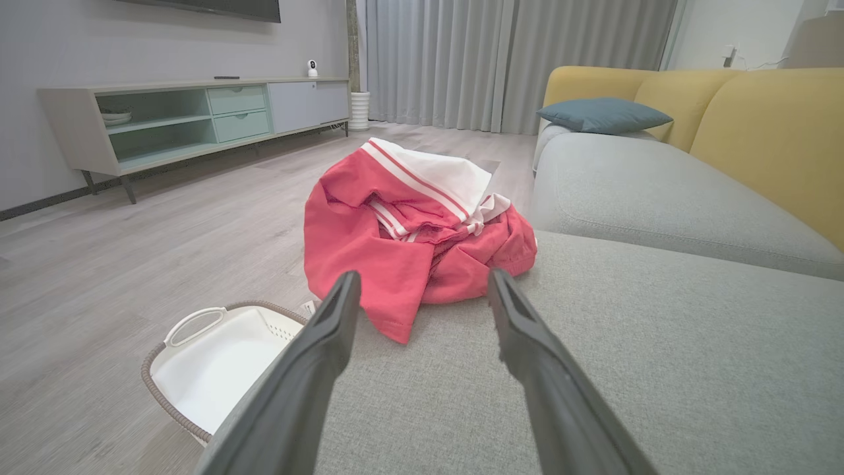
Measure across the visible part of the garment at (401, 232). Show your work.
Physical span ≈ 21.6 cm
Opposite edges: (310, 288), (489, 179)
Span in the image = sqrt((489 - 310)^2 + (288 - 179)^2) = 210 px
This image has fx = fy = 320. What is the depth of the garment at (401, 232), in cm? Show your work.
Distance = focal length * physical span / span in the image = 320 * 21.6 / 210 = 32.9 cm
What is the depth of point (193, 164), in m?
2.12
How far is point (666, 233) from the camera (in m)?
0.60
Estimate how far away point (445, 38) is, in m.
3.44
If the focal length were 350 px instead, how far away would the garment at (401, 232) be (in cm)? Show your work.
Distance = focal length * physical span / span in the image = 350 * 21.6 / 210 = 36.0 cm
